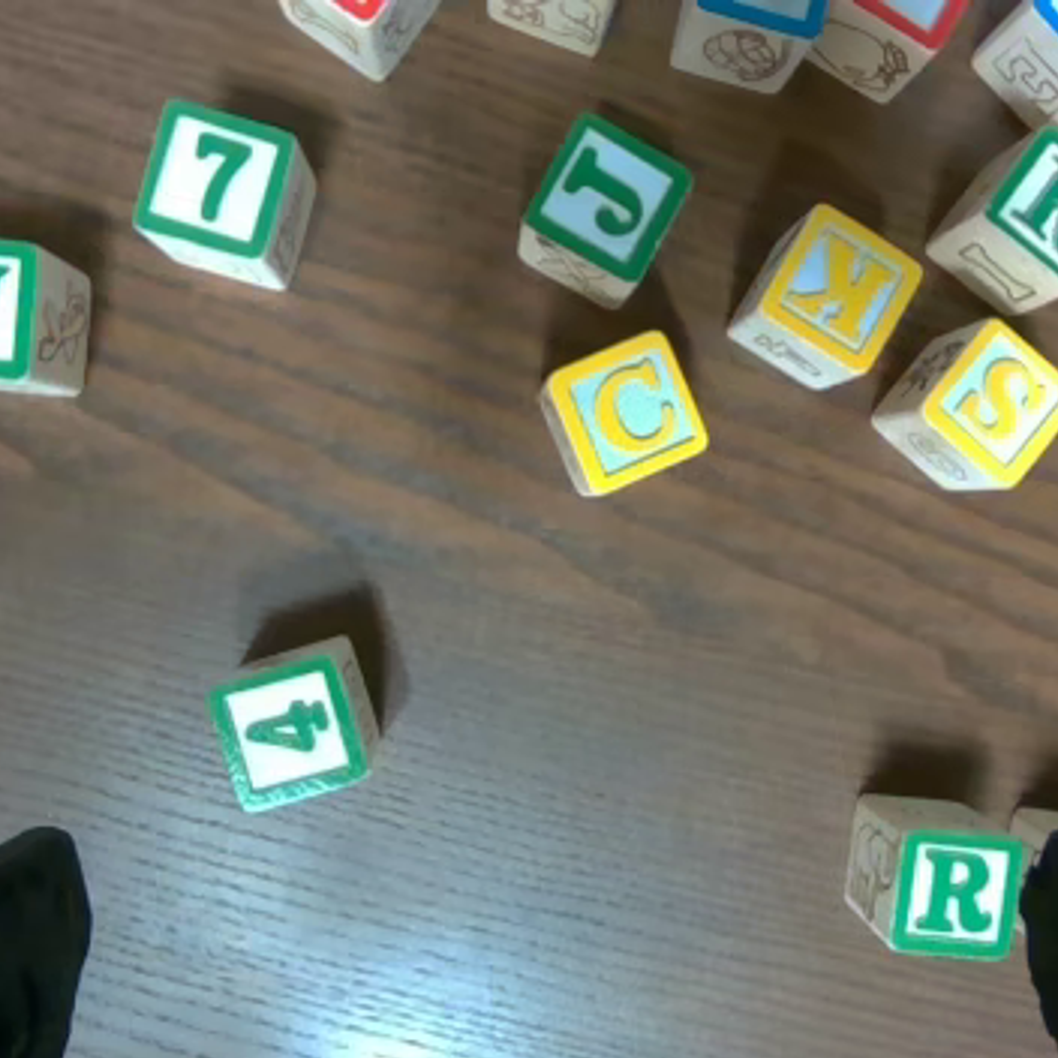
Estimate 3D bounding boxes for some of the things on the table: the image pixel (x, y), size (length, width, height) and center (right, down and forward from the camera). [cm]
1. wooden alphabet block: [220, 193]; [3.4, 3.3, 3.2]; [-6.8, -7.4, 23.2] cm
2. wooden alphabet block: [831, 293]; [3.5, 3.3, 3.1]; [6.9, -5.4, 23.9] cm

